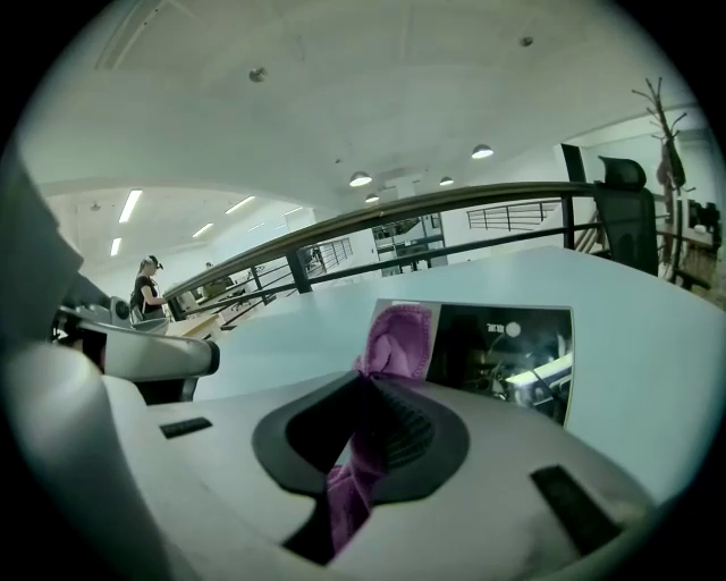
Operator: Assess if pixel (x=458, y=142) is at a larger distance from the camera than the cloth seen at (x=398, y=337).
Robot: yes
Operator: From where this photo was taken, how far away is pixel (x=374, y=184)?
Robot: It's roughly 5.59m from the lens.
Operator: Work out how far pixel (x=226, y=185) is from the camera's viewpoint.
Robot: That's 1.83m.
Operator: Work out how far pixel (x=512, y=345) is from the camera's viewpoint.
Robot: 0.08m.
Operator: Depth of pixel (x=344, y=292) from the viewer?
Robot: Depth: 0.58m.
